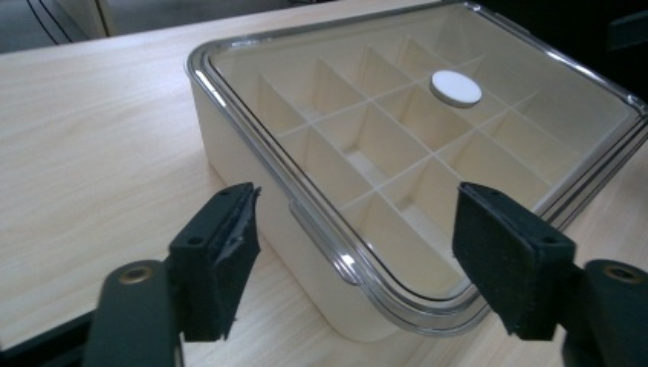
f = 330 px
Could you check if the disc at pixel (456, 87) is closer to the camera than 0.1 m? No
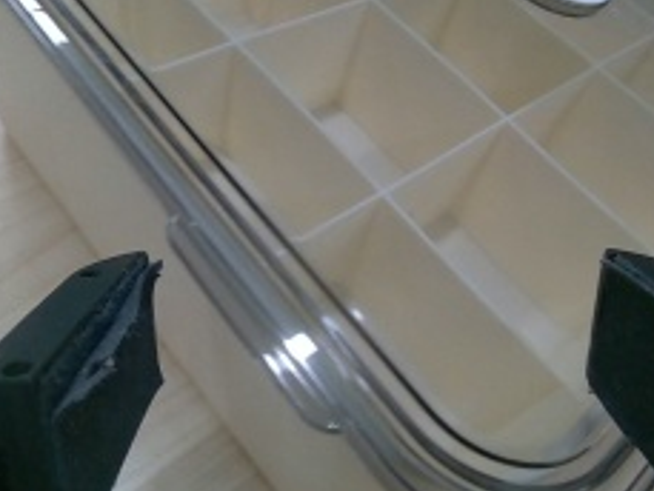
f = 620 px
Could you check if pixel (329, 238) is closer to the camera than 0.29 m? Yes
